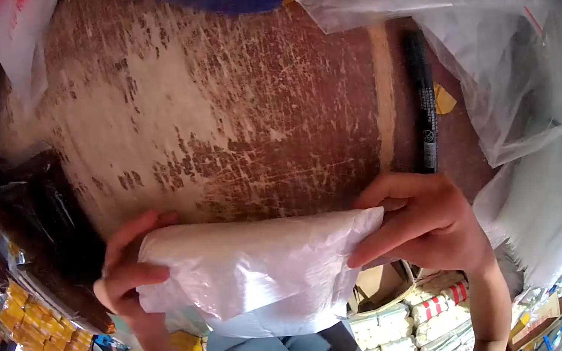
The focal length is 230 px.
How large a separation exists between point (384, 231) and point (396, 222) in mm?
11

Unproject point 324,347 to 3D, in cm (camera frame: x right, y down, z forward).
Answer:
(10.3, 38.6, 40.3)

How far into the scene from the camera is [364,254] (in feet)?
0.475

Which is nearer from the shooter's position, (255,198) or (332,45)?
(332,45)

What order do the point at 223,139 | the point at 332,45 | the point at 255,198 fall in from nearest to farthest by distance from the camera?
the point at 332,45
the point at 223,139
the point at 255,198

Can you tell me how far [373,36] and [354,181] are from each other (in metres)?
0.116

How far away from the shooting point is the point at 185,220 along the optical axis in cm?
17.8

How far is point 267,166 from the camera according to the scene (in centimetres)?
17.2

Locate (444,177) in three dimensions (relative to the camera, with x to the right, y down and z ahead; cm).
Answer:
(11.8, 0.0, 13.5)

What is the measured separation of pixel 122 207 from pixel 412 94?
264 mm

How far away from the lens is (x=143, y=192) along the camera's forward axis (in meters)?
0.168

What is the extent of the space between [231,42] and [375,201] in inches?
5.77

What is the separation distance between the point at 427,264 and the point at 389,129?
0.357ft

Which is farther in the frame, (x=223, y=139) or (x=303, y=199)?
(x=303, y=199)

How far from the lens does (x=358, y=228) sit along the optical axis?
143 millimetres

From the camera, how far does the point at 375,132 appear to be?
0.544 ft

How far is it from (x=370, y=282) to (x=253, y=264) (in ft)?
4.430

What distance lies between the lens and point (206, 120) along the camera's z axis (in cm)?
15.1

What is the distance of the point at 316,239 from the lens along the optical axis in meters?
0.136

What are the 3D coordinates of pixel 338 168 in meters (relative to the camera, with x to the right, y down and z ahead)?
(0.045, -0.005, 0.178)

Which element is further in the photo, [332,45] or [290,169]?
[290,169]

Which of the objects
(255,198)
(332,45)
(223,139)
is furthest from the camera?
(255,198)

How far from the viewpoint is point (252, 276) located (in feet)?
0.441
